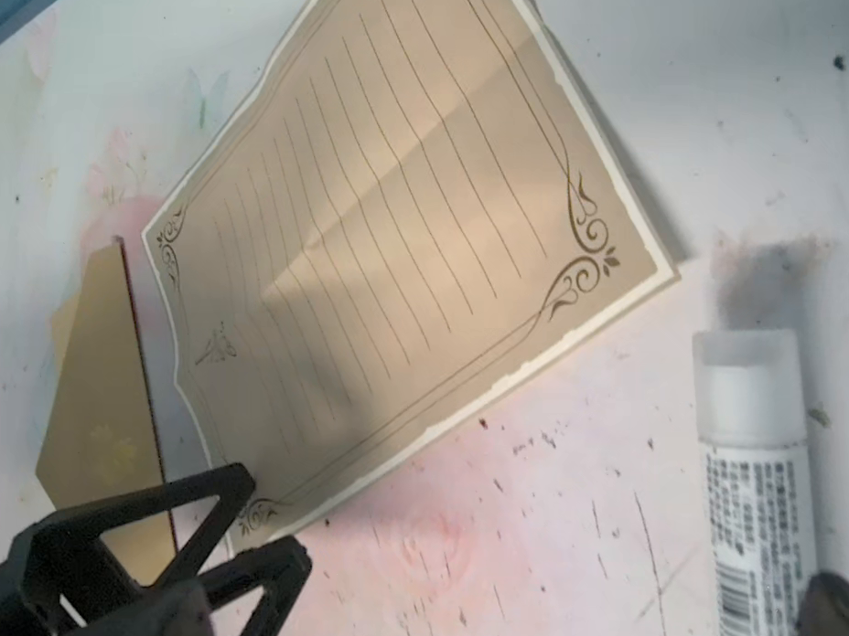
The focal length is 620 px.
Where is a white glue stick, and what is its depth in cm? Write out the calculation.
Position in the image: (743, 364)
Endpoints: (715, 560), (816, 552)
Size in the image = √((816 - 715)² + (560 - 552)²) = 101 px
True size ≈ 2.3 cm
Distance from the camera = focal length × true size / size in the image = 620 × 2.3 / 101 = 14.1 cm
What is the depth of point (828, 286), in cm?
16.0
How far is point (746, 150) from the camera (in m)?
0.17
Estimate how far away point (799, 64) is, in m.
0.17
